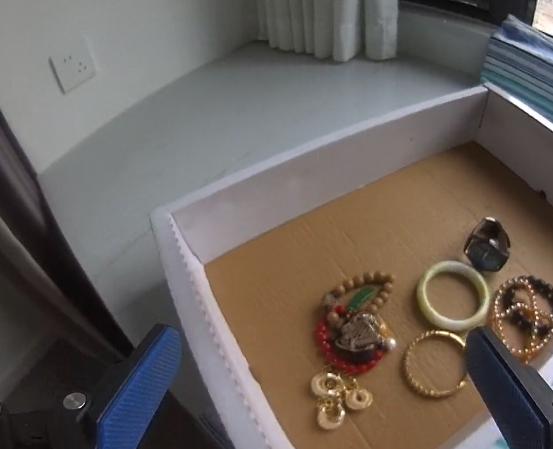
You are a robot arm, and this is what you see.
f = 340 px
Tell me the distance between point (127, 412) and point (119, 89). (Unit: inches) 30.1in.
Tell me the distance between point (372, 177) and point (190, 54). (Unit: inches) 23.4in.
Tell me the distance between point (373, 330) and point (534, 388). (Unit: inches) 9.2in.
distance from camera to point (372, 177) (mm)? 429mm.
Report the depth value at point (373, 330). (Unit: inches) 11.4in.
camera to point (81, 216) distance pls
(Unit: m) 0.497m.
